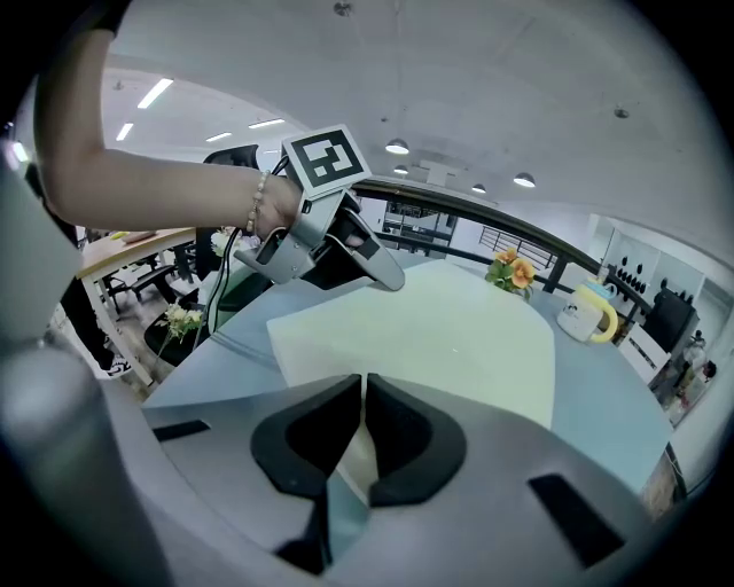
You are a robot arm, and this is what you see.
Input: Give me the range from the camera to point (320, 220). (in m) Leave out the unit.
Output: 0.140
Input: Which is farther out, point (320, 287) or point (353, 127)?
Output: point (353, 127)
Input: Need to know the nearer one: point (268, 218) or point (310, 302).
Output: point (268, 218)
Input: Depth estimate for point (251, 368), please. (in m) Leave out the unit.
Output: 0.163
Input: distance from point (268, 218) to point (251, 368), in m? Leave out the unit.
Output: 0.164
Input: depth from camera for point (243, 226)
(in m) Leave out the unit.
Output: 0.161
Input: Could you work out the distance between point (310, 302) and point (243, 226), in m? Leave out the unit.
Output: 0.164
